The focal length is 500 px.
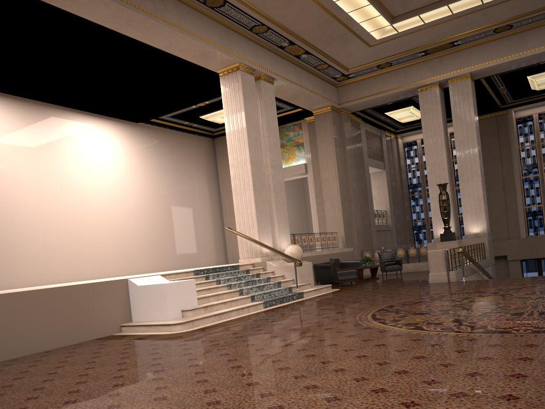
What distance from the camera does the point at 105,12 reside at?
1054 centimetres

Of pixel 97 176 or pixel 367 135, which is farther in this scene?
pixel 367 135

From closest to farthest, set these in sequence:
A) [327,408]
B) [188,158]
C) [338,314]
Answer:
[327,408]
[338,314]
[188,158]

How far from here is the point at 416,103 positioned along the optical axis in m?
20.5

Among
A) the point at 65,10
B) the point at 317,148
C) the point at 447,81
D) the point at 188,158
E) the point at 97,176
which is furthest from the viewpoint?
the point at 188,158

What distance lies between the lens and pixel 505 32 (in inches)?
642

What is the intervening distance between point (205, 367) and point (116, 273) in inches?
477

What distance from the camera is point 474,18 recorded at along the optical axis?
600 inches

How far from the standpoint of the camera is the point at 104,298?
8664 millimetres

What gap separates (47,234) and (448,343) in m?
12.6

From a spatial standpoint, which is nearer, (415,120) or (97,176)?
(97,176)

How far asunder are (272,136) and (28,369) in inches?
402

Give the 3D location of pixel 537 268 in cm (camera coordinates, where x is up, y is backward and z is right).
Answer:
(-278, -2167, 1157)

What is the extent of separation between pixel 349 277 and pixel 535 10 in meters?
9.39

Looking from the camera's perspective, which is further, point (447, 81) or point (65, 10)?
point (447, 81)

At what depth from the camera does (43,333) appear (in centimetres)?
758

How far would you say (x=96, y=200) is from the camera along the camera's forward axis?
16099 millimetres

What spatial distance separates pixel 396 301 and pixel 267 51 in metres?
8.95

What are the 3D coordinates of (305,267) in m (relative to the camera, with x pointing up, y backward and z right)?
(-1.66, -13.16, 0.88)

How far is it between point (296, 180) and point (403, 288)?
1657 cm

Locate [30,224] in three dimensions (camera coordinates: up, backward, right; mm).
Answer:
(-552, -14029, -6804)

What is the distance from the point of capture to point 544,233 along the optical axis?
72.4ft

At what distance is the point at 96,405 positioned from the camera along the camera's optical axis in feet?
13.1
